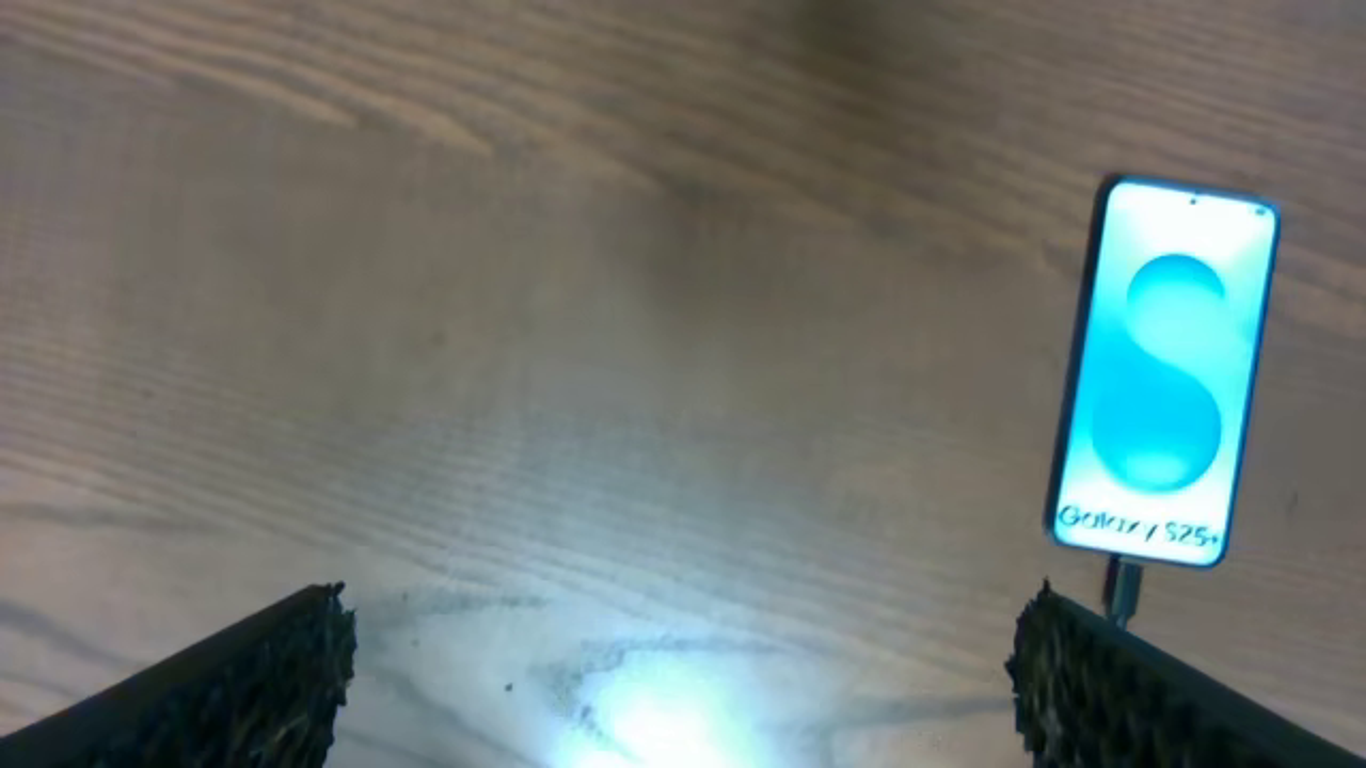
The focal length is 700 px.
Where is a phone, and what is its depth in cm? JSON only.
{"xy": [1183, 237], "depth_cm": 28.9}
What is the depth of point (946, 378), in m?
0.297
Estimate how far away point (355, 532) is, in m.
0.294
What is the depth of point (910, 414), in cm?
29.6
